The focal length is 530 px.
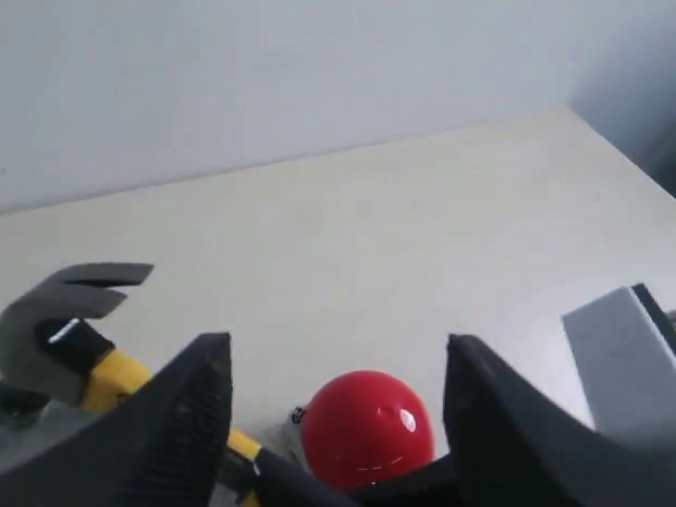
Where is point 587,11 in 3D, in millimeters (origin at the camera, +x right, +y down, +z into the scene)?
(305, -296, 650)

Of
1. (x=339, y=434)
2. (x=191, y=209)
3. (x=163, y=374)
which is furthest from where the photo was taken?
(x=191, y=209)

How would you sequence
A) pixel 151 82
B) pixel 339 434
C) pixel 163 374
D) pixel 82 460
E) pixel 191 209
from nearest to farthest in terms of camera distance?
pixel 82 460 < pixel 163 374 < pixel 339 434 < pixel 151 82 < pixel 191 209

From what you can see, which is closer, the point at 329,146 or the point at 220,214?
the point at 220,214

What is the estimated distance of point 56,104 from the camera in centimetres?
40.2

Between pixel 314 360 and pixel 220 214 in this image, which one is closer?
pixel 314 360

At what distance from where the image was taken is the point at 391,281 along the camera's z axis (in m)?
0.53

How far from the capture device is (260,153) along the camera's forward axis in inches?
22.34

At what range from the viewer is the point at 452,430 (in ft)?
0.37

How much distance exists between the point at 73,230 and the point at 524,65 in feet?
1.84

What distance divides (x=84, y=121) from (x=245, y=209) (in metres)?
0.17

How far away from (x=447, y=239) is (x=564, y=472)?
0.53 metres

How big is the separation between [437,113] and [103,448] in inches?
25.84

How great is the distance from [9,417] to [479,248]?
1.497ft

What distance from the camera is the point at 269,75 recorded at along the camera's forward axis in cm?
48.1

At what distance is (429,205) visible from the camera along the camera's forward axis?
622 mm

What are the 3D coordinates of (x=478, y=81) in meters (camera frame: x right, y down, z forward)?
(0.175, -0.215, 0.661)

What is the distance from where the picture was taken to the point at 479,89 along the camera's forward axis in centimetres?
67.9

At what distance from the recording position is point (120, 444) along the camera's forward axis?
0.243 feet

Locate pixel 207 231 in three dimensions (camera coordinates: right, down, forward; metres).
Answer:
(-0.122, -0.021, 0.501)

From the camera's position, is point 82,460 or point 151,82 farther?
point 151,82

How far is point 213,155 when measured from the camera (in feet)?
1.75

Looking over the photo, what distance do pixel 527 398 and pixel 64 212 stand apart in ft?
1.53
